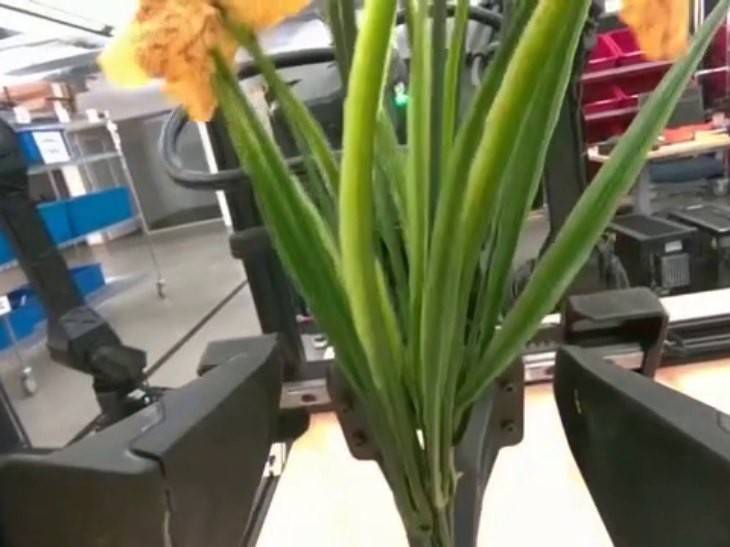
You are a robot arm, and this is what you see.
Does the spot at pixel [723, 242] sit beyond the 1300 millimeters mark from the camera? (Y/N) Y
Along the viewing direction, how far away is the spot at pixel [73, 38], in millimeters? Close to 3791 millimeters.
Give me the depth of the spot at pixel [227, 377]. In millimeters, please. It's 85 millimeters away.
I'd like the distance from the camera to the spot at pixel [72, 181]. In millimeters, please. About 3611 millimeters.
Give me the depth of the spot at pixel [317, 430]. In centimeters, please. It's about 57.2 centimeters away.
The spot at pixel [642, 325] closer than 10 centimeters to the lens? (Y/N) N
